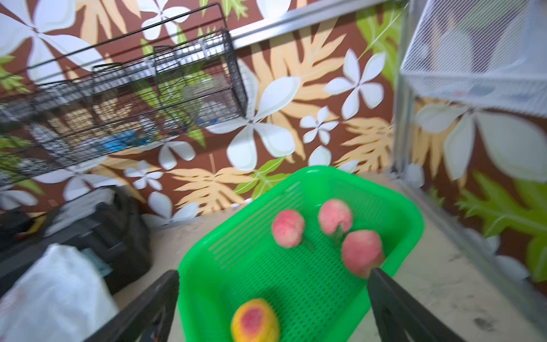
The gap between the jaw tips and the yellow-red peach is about 22.6cm.
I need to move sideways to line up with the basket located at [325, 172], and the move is 11.9cm right.
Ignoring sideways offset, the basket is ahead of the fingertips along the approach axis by 33.2cm.
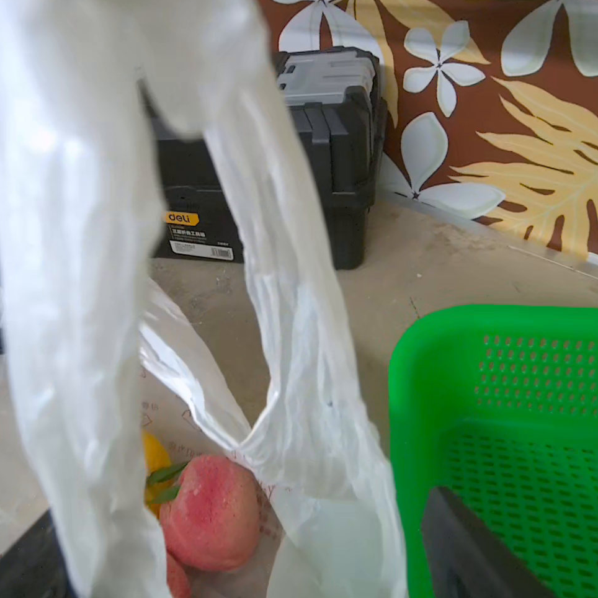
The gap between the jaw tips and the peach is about 21.0cm.
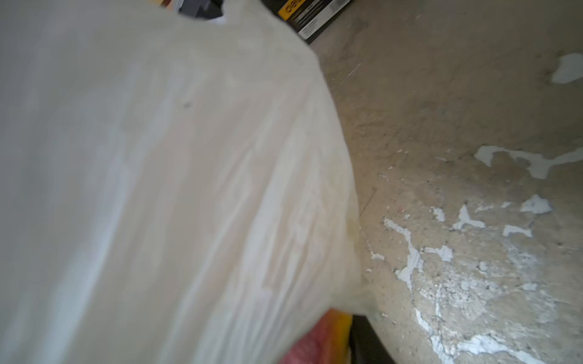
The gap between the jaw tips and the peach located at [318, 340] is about 2.8cm.
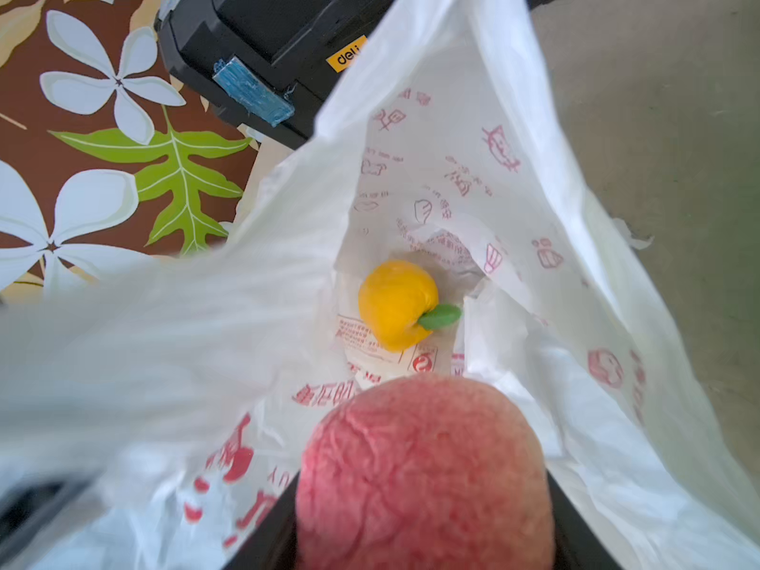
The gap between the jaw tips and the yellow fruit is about 14.7cm.
